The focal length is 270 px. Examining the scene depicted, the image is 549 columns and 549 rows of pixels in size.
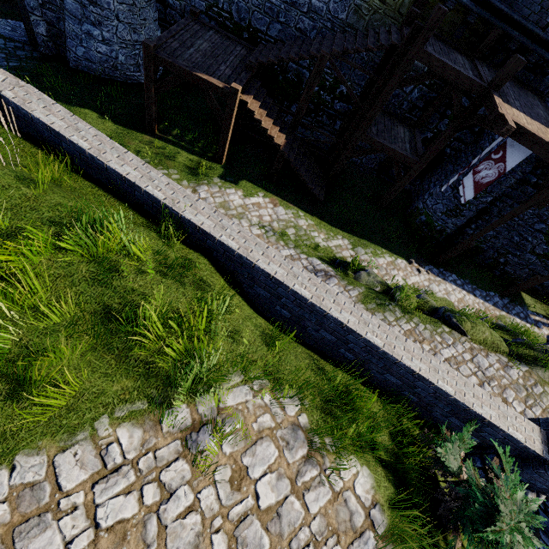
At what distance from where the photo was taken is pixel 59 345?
9.54ft

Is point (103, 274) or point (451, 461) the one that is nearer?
point (103, 274)

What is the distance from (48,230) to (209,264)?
2.28 m

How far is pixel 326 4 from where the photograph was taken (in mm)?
11062

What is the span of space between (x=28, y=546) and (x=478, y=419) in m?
6.27

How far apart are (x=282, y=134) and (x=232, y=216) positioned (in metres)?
4.06

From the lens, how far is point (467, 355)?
897 cm

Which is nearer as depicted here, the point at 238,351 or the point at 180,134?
the point at 238,351

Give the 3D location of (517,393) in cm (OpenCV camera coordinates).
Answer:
(753, 368, 850)

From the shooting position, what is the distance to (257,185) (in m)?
11.9

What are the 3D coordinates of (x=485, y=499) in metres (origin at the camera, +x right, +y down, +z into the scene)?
(2.87, 3.06, 3.73)

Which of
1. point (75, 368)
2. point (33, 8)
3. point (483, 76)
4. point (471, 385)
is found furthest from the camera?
point (33, 8)

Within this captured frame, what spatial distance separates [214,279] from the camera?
15.7 ft

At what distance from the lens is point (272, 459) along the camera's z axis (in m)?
3.31

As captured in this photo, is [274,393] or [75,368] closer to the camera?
[75,368]

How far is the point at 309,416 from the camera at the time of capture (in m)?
3.87

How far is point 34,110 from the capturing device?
4605mm

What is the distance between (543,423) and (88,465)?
7357 millimetres

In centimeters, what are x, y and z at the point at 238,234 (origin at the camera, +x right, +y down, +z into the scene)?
(-62, -70, 482)

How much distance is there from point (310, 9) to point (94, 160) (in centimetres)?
1202

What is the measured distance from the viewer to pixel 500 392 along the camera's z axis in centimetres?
841

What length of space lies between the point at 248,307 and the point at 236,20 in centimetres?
1378

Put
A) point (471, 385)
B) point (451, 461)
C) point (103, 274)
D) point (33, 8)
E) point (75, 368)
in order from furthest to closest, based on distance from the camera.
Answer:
point (33, 8), point (471, 385), point (451, 461), point (103, 274), point (75, 368)
